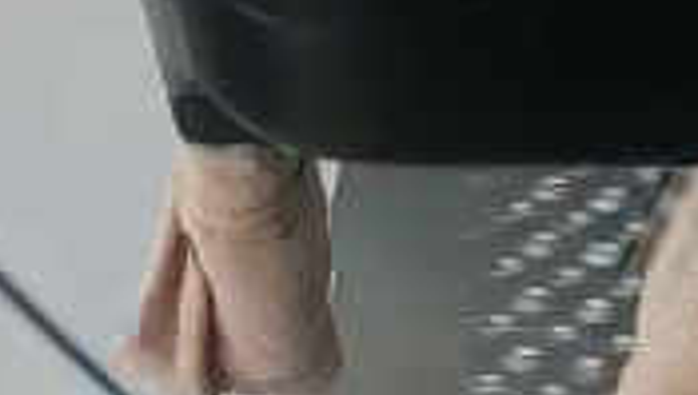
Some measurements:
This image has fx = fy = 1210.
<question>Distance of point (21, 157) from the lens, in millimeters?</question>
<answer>That's 411 millimeters.</answer>
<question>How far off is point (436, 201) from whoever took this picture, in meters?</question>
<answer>Estimated at 0.399 meters.</answer>
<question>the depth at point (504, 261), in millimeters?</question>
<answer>Looks like 390 millimeters.</answer>
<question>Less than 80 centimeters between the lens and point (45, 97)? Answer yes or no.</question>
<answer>Yes</answer>
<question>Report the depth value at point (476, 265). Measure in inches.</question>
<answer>15.3 inches from the camera.</answer>
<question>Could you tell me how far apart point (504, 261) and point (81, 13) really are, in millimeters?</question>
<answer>Straight line: 172 millimeters.</answer>
